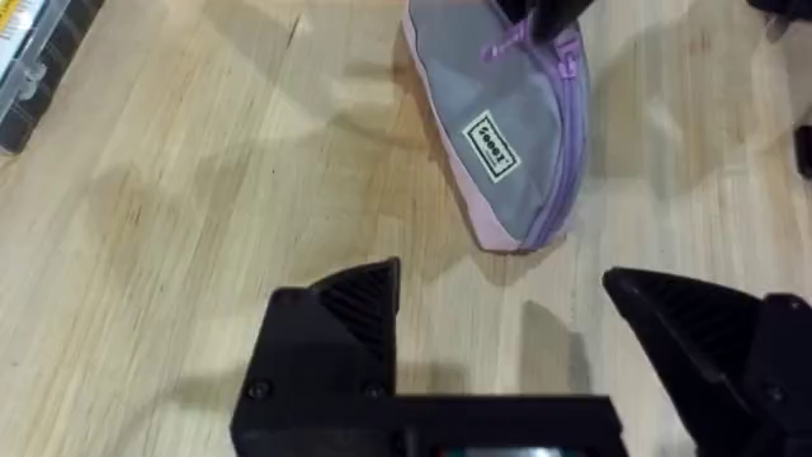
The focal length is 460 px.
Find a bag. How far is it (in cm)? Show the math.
Position in the image: (509, 86)
Edges: (440, 136), (587, 84)
Span in pixels = √((587 − 440)² + (136 − 84)²) = 156 px
True span ≈ 9.6 cm
Depth = focal length × true span ÷ span in pixels = 460 × 9.6 ÷ 156 = 28.3 cm
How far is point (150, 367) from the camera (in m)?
0.264
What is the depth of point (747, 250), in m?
0.337
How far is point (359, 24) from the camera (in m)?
0.361
